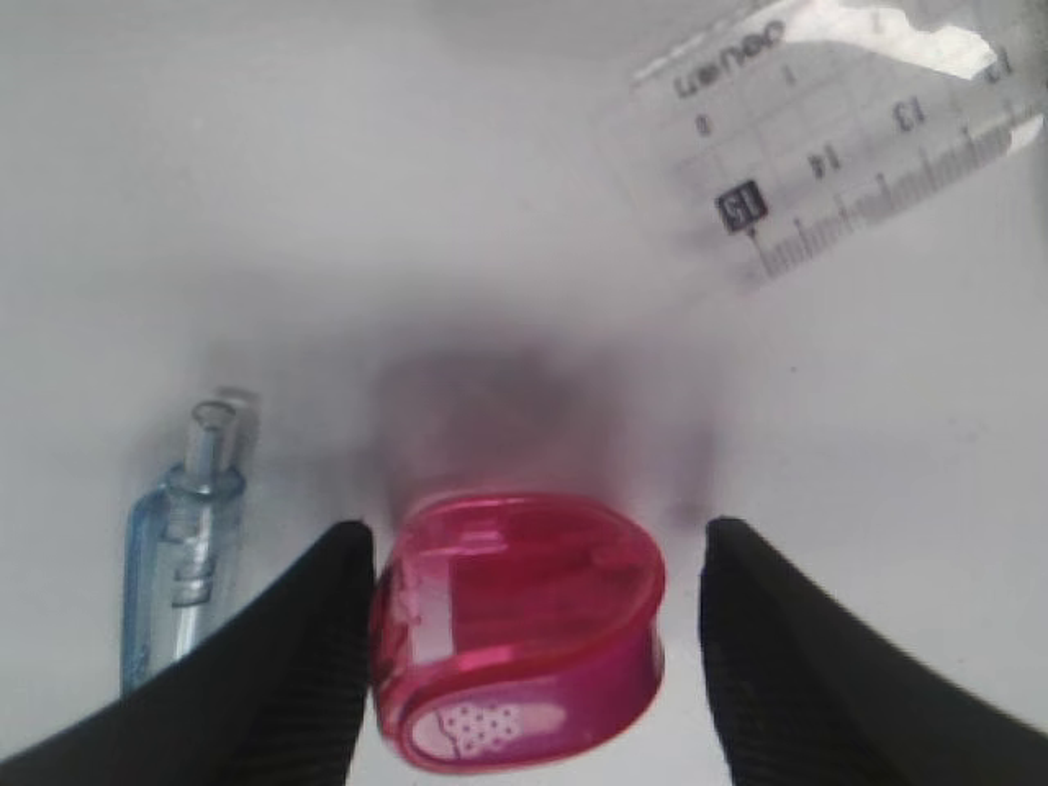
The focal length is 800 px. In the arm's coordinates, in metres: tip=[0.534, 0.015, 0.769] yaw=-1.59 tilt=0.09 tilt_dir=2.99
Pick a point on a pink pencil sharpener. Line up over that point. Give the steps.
Pink pencil sharpener: pixel (521, 623)
Spot straight below the gripper: (540, 577)
Offset right in the image ≈ -0.003 m
Offset up in the image ≈ 0.010 m, ignoring height (the point only appears below the landing spot because of the viewpoint)
Image right, in the arm's axes = (cos(yaw), sin(yaw)) = (cos(-1.59), sin(-1.59)) = (-0.019, -1.000)
Image up, in the arm's axes = (-sin(yaw), cos(yaw)) = (1.000, -0.019)
Move = offset right · image right + offset up · image up = -0.003 · (-0.019, -1.000) + 0.010 · (1.000, -0.019) = (0.010, 0.003) m
New position = tip + move = (0.534, 0.015) + (0.010, 0.003) = (0.544, 0.018) m
Distance to move = √(0.010² + 0.003²) = 0.010 m
Lined up before the move (within 0.02 m)? 0.010 < 0.02, so yes
